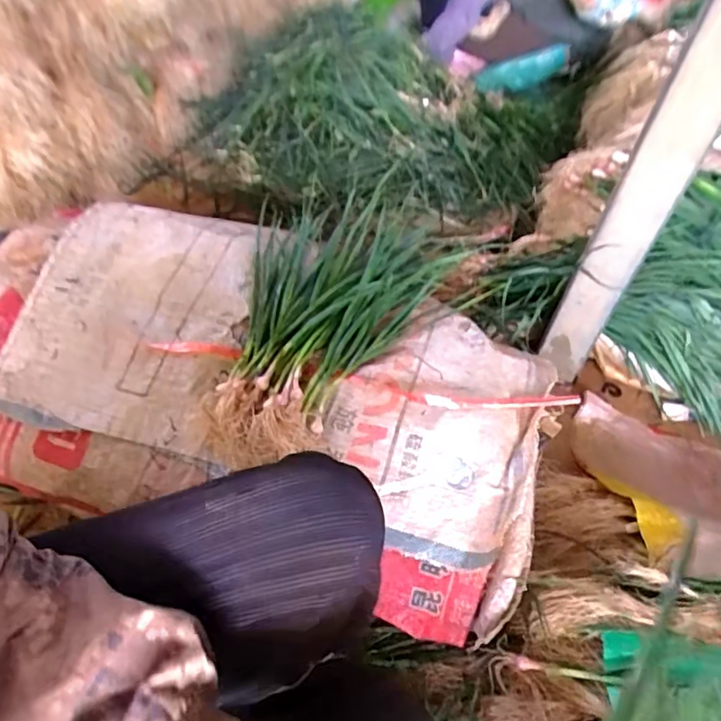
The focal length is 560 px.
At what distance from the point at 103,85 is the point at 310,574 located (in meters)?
1.42

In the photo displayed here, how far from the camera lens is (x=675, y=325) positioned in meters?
0.96

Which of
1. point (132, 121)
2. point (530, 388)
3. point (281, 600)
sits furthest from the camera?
point (132, 121)

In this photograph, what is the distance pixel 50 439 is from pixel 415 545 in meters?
0.52

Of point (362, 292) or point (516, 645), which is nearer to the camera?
point (516, 645)

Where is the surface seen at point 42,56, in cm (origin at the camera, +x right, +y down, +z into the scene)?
(-65.2, -62.2, 113.6)

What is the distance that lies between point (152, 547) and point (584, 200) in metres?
1.03

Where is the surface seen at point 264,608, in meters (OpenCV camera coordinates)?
(-0.055, 0.142, 0.315)

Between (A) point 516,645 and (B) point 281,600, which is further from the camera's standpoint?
(A) point 516,645

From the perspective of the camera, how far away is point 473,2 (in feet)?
4.78

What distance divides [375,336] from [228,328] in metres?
0.21

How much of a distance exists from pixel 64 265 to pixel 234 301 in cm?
28.4

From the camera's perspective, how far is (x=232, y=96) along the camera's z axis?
1658mm

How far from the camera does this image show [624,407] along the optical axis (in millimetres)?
1096

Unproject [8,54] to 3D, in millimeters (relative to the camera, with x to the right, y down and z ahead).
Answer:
(-661, -575, 1039)

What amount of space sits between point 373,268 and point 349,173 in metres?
0.69

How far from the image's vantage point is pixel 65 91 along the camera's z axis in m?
1.18

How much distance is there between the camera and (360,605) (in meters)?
0.34

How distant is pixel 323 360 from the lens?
0.78 metres

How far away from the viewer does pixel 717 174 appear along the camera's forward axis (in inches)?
37.32

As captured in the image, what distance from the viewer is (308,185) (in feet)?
4.69

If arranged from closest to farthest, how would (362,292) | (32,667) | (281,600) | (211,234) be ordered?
1. (32,667)
2. (281,600)
3. (362,292)
4. (211,234)
